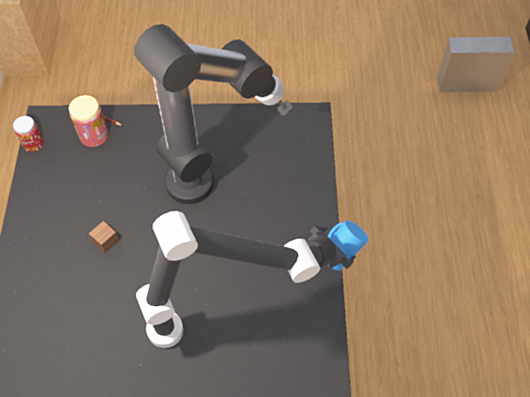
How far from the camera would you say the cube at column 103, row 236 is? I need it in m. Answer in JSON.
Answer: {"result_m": 1.86}
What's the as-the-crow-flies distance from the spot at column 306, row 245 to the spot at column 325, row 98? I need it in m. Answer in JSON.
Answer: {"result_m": 1.88}
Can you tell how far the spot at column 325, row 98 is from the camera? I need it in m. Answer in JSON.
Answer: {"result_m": 3.35}
